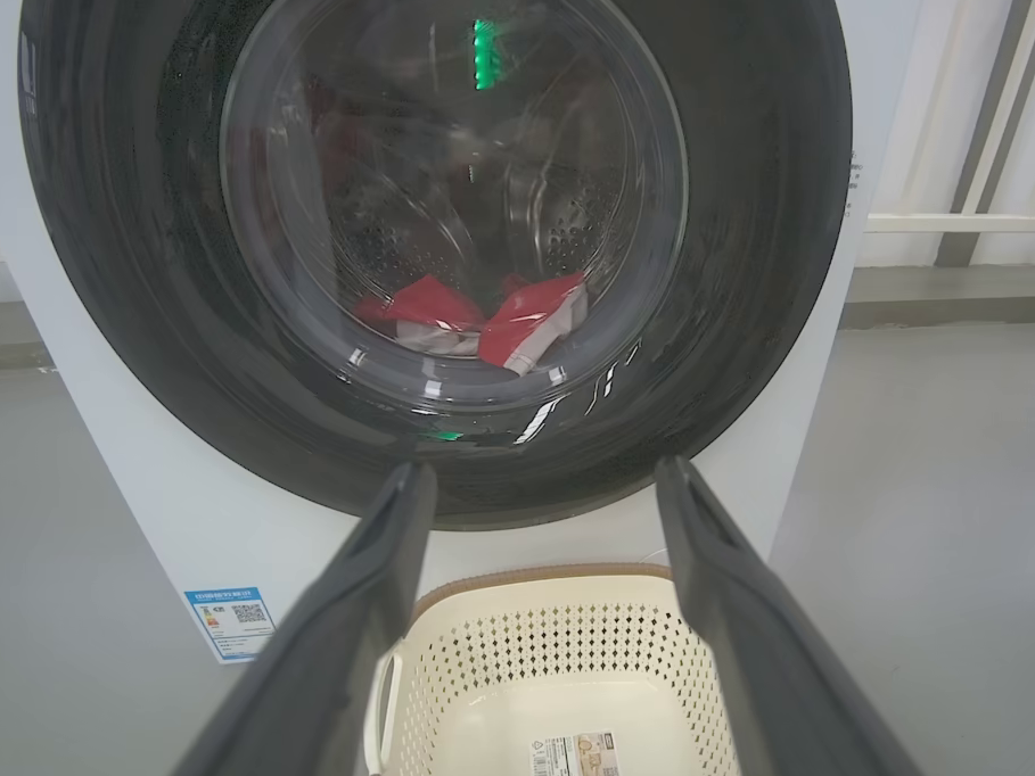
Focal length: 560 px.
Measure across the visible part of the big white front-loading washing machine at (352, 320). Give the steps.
True size ~ 60.4 cm
Endpoints: (35, 320), (837, 320)
Size in the image = 837 - 35 = 802 px
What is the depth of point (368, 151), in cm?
40.9
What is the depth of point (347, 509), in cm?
44.9
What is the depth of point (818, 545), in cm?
74.1
